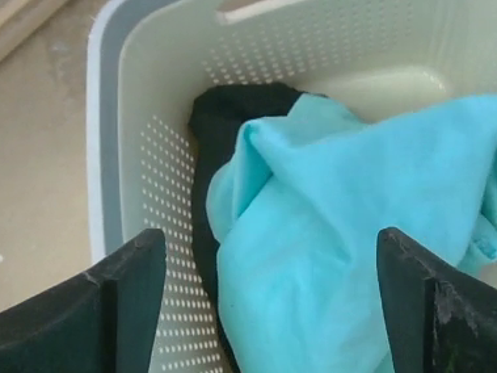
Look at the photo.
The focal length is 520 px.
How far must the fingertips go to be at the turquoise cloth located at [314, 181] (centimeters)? ~14.7 cm
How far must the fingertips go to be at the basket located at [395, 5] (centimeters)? ~29.1 cm
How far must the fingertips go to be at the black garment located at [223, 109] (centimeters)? ~27.1 cm
